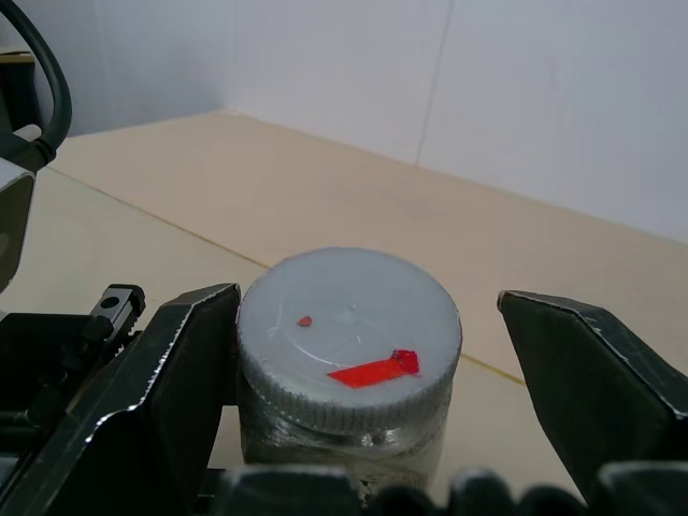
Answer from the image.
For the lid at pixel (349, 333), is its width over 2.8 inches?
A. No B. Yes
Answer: A
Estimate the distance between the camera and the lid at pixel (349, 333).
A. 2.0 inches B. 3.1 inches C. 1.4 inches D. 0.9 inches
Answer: B
